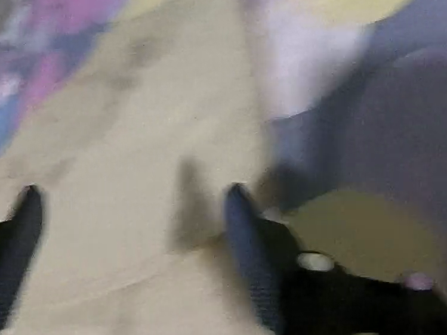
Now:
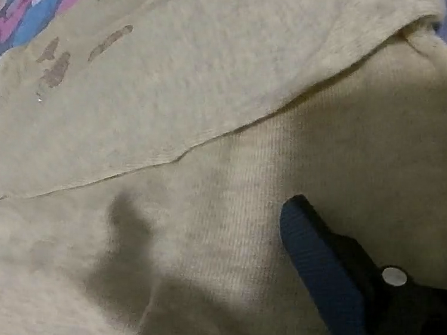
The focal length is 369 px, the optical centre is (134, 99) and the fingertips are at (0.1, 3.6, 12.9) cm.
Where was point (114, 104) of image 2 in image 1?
[78, 237]
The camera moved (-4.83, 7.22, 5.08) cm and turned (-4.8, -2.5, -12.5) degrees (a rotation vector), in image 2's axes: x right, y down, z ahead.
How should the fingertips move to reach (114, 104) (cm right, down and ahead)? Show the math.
Match in image 1: (78, 237)
Lens distortion: too large to triangulate
Depth by eye ~ 22.9 cm
Right of the camera = (x - centre x) * depth / focal length = (114 - 134) * 22.9 / 369 = -1.2 cm
Down from the camera = (y - centre y) * depth / focal length = (104 - 99) * 22.9 / 369 = 0.3 cm
From the fingertips = (right, down, depth) - fingertips = (-1.2, 0.3, 22.9) - (0.1, 3.6, 12.9) = (-1.3, -3.3, 10.0) cm
Would closing now pinch that exact spot? no
